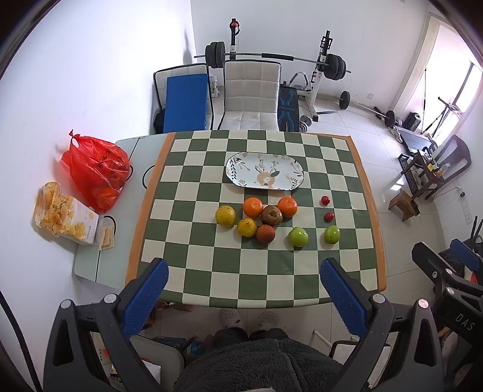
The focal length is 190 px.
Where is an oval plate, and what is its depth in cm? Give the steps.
Location: (260, 170)
Opposite edges: (225, 167), (303, 174)
Apparent size = √((303 - 225)² + (174 - 167)²) = 78 px
Real size ≈ 27.9 cm
Distance from the camera = focal length × real size / apparent size = 190 × 27.9 / 78 = 68.0 cm
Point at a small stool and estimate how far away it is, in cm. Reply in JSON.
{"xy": [401, 200], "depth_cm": 122.9}
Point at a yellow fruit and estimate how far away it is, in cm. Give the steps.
Location: (225, 215)
Opposite edges: (222, 225), (228, 205)
Apparent size = √((228 - 222)² + (225 - 205)²) = 21 px
Real size ≈ 6.1 cm
Distance from the camera = focal length × real size / apparent size = 190 × 6.1 / 21 = 55.2 cm
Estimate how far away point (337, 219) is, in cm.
57.6
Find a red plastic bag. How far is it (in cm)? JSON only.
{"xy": [98, 165], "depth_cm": 49.1}
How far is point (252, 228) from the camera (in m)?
0.515
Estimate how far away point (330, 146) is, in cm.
73.3
